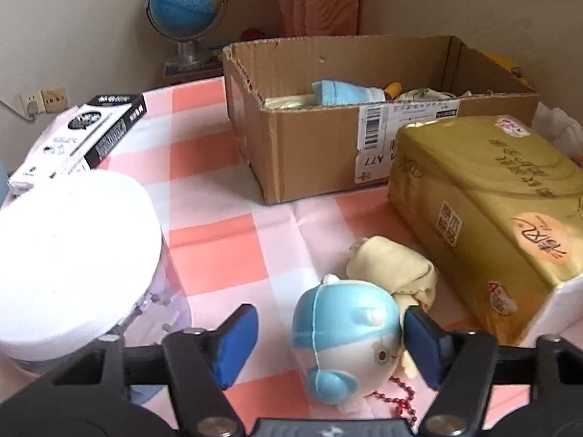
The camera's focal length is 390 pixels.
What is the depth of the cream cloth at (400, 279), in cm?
19.7
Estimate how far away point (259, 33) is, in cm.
108.6
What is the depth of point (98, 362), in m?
0.08
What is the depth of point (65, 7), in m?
0.81
